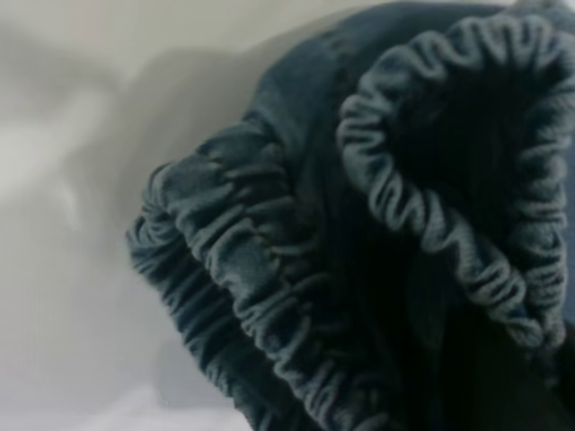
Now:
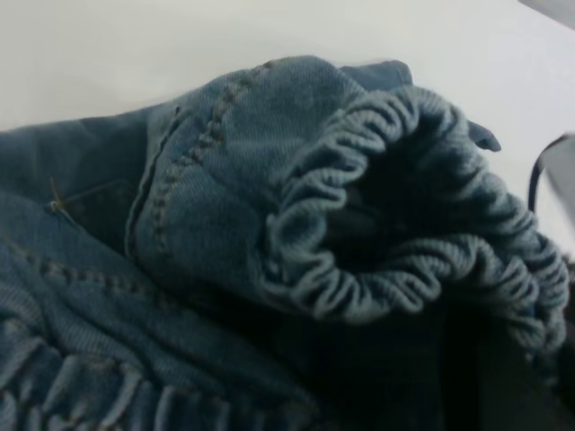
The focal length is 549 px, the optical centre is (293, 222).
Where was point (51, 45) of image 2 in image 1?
out of view
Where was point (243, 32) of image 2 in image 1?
out of view
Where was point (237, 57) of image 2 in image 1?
out of view
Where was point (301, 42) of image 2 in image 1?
out of view
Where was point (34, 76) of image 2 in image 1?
out of view
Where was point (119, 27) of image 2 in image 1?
out of view
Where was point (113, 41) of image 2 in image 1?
out of view
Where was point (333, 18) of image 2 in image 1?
out of view
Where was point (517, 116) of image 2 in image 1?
out of view
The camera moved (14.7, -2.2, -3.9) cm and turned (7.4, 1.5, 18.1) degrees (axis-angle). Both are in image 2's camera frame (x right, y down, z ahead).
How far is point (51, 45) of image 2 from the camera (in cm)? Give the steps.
In image 1: out of view, so can't triangulate
Depth by eye ≈ 29.3 cm
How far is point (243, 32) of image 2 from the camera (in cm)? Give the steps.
In image 1: out of view, so can't triangulate
Depth by eye ≈ 37.6 cm
